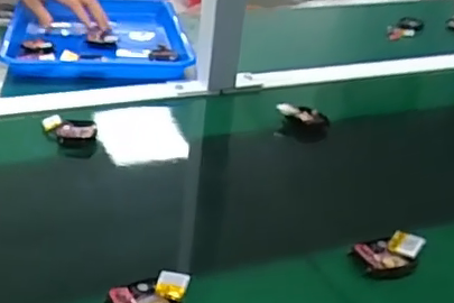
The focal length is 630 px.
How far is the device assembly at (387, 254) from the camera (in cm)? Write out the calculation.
Opposite edges: (357, 263), (426, 241)
Real size: about 5.7 cm
Apparent size = sqrt((426 - 357)^2 + (263 - 241)^2) = 72 px
Distance from the camera = focal length * real size / apparent size = 630 * 5.7 / 72 = 49.9 cm
